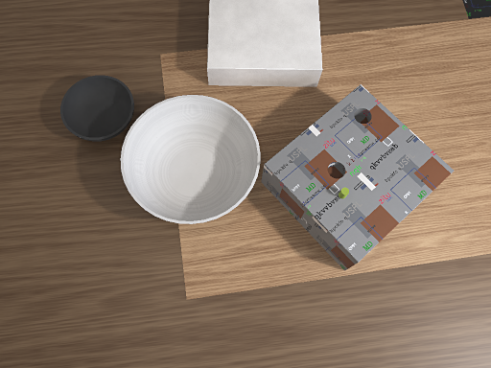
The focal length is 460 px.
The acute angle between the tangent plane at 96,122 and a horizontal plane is 0 deg.
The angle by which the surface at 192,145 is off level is 9 deg.
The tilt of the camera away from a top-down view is 19 deg.
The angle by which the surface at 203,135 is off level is 38 deg.
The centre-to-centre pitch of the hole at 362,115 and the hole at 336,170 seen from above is 7.6 centimeters.
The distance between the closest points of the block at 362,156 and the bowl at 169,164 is 0.4 centimeters.
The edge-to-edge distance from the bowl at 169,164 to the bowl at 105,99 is 2.6 centimeters.
